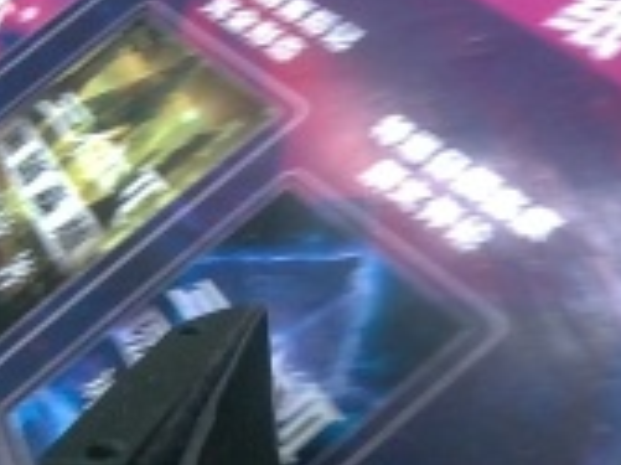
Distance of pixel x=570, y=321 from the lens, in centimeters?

9.1 centimeters.

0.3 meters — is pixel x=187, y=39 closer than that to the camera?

Yes.

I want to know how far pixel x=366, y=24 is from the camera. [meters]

0.134 meters.

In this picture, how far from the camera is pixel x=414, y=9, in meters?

0.132 meters.

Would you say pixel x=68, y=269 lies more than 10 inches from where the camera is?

No.

